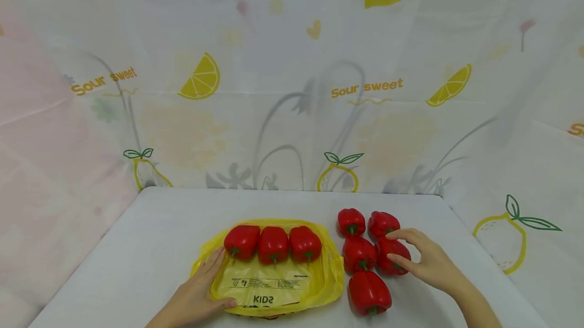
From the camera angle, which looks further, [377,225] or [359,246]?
[377,225]

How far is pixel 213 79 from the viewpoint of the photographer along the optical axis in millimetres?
489

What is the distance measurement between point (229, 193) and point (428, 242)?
525mm

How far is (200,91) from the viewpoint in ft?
1.649

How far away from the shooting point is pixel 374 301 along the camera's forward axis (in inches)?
15.34

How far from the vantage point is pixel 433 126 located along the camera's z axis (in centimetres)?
57.7

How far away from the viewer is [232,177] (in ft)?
2.203

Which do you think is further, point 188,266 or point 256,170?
point 256,170

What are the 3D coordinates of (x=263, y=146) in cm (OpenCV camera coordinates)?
(-7.9, -5.3, 60.8)

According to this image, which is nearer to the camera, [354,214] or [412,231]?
[412,231]

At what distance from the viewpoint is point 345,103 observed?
0.535 metres

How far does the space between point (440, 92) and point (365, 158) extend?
25.0 cm

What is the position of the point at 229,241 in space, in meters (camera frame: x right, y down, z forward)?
(-0.137, 0.188, 0.477)

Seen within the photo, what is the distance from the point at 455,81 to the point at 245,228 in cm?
62.7

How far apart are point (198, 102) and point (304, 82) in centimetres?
25.3

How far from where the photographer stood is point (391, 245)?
49.5cm

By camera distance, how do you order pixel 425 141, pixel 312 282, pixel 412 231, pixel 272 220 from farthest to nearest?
pixel 425 141
pixel 272 220
pixel 312 282
pixel 412 231

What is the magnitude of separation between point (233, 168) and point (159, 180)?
242 millimetres

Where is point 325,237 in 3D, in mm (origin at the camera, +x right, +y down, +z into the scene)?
(75, 184, 488)

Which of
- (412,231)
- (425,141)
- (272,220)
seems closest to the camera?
(412,231)

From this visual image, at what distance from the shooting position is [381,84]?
49.5 cm

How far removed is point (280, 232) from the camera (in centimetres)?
51.2

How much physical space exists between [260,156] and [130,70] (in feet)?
1.183
